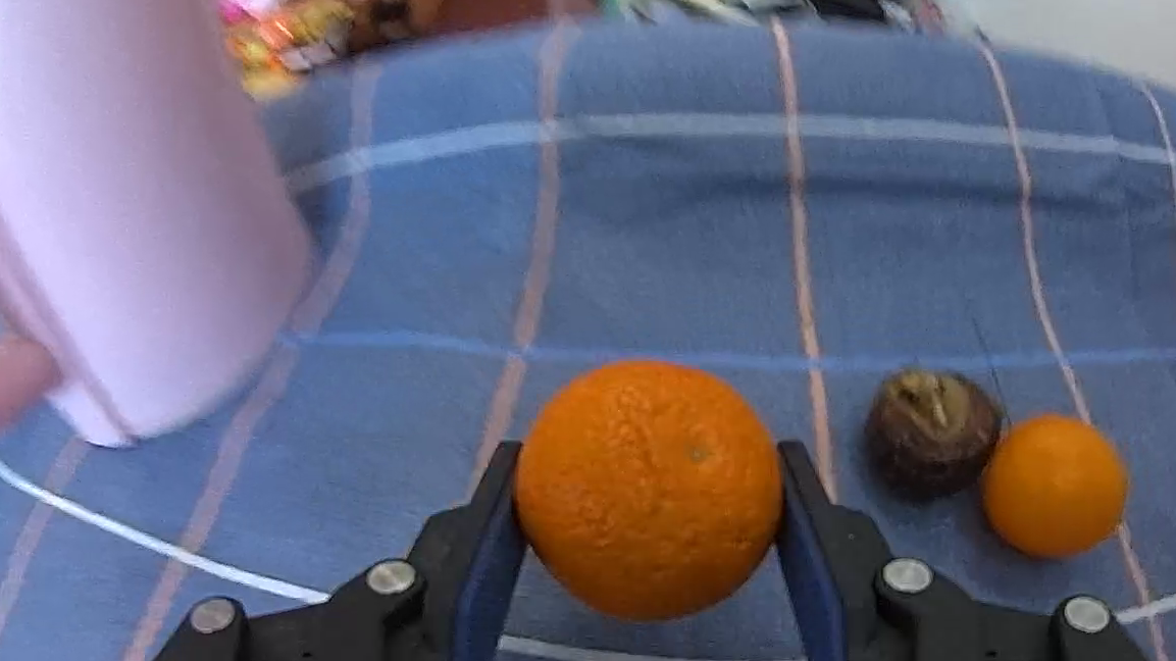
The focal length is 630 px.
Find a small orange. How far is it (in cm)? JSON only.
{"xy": [647, 478], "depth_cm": 9.1}
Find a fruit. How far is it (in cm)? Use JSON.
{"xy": [930, 423], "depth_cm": 14.5}
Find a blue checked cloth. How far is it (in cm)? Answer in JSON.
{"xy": [800, 216], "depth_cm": 21.4}
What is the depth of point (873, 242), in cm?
20.8
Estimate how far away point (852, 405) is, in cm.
17.4
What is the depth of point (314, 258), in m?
0.236
